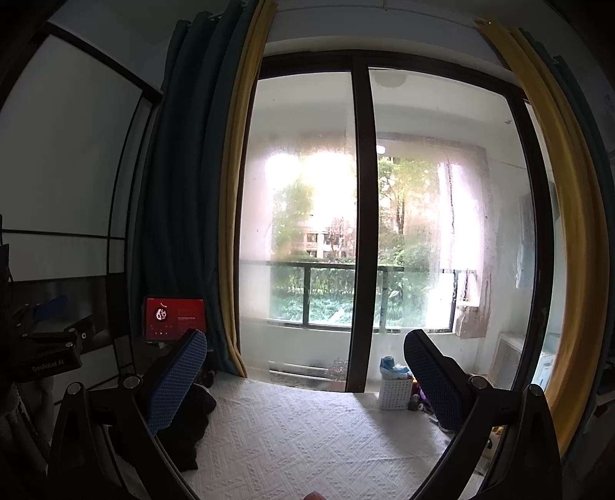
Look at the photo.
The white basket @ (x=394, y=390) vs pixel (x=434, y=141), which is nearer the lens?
The white basket @ (x=394, y=390).

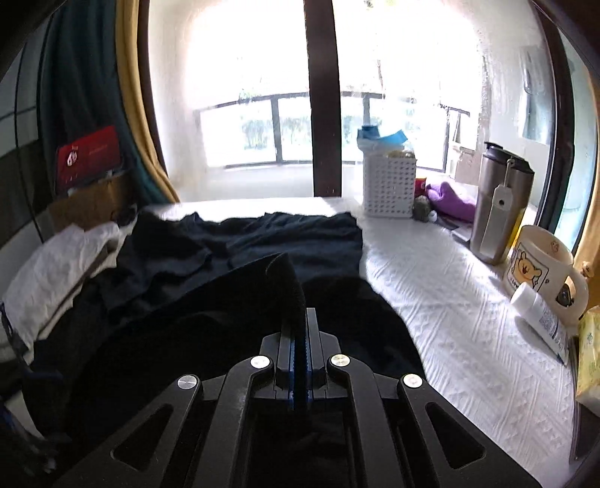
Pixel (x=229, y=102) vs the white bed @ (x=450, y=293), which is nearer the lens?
The white bed @ (x=450, y=293).

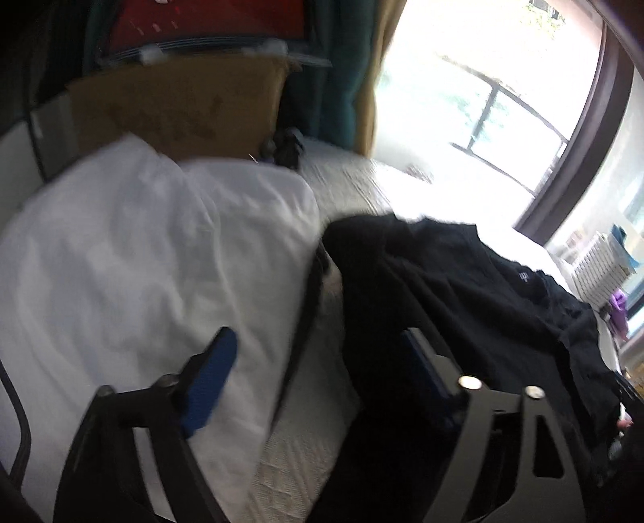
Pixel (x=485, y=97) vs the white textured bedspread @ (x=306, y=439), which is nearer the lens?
The white textured bedspread @ (x=306, y=439).

